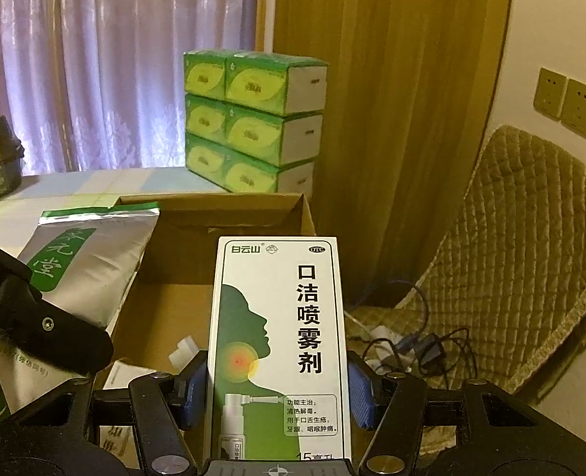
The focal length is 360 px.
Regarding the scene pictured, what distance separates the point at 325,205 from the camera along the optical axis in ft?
2.745

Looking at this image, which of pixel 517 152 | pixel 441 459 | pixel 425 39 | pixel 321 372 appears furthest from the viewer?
pixel 425 39

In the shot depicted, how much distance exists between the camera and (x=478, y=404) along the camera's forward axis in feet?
0.234

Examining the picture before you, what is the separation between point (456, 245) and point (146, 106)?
53.61 inches

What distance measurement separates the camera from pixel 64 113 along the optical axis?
133.6 cm

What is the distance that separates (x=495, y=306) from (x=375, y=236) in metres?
0.369

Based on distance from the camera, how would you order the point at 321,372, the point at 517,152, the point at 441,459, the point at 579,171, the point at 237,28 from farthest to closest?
the point at 237,28
the point at 517,152
the point at 579,171
the point at 321,372
the point at 441,459

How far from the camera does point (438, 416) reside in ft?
0.263

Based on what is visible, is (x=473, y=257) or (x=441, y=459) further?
(x=473, y=257)

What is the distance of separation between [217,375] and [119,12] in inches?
63.33

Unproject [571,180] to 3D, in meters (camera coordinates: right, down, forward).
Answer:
(0.444, -0.102, 0.458)

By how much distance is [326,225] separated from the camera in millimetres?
872

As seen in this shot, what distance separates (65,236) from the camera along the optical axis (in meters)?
0.159

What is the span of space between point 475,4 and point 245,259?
78.9 centimetres

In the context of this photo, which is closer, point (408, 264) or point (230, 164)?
point (230, 164)

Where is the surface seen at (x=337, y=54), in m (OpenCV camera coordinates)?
(0.089, -0.357, 0.648)

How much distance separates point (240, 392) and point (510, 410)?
85mm

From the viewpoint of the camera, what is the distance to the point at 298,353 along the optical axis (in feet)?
0.412

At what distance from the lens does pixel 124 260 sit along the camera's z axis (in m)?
0.163

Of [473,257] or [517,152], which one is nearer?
[517,152]

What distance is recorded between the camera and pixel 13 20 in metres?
1.034

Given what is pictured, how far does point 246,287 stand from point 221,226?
0.276 metres

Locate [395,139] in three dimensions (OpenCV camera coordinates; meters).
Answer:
(0.224, -0.218, 0.763)
